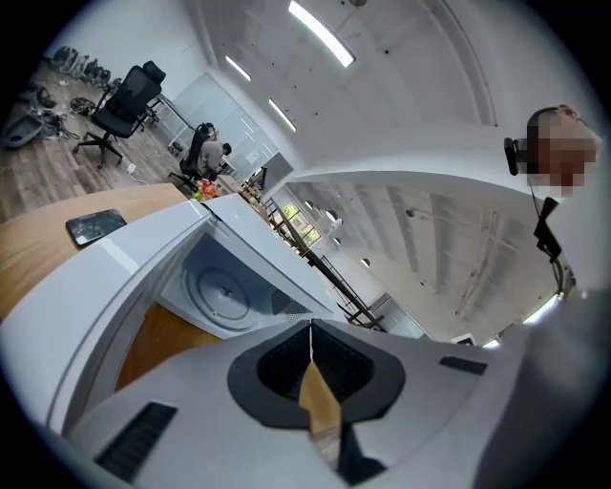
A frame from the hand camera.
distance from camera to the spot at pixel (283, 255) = 0.33 m
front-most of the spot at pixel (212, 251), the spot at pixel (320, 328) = The spot at pixel (320, 328)
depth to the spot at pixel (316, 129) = 3.58 m
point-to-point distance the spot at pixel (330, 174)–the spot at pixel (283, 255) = 2.56 m
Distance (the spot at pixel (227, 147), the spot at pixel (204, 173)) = 0.61 m
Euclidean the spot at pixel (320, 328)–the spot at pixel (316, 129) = 4.97 m
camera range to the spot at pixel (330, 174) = 2.46 m
